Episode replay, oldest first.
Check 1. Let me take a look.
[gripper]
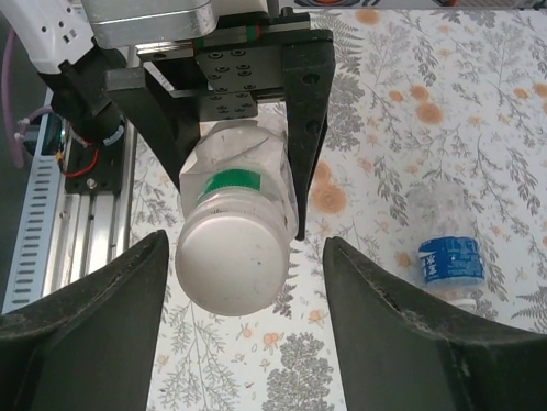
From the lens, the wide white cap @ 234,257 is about 14.6 cm away.
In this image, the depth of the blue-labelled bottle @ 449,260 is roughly 48.4 cm.
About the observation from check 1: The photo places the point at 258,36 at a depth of 18.2 cm.
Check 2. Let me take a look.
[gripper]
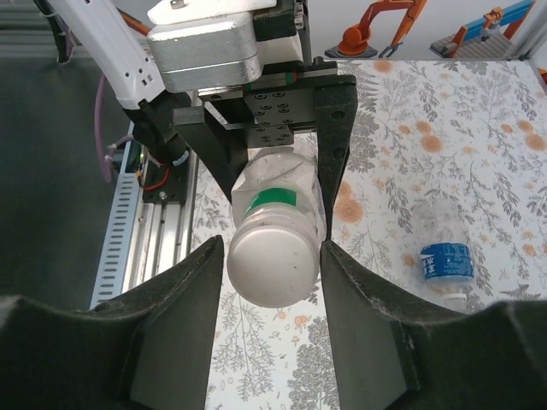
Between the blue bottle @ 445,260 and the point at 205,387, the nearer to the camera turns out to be the point at 205,387.
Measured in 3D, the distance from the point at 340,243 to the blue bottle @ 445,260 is 15.0 cm.
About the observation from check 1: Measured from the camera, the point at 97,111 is 49.4 cm away.
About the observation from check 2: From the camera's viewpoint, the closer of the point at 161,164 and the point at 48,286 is the point at 48,286.
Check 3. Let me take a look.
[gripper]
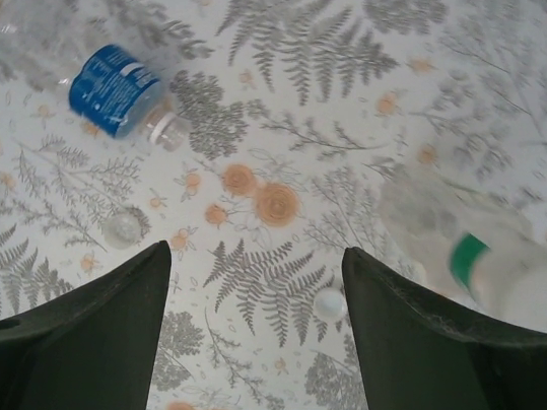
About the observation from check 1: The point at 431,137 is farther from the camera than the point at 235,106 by 39.5 cm.
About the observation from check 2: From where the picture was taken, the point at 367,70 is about 71.8 cm away.
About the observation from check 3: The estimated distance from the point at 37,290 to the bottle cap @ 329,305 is 28.8 cm.
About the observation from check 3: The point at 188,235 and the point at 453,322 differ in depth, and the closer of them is the point at 453,322.
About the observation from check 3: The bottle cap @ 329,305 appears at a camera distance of 38.3 cm.
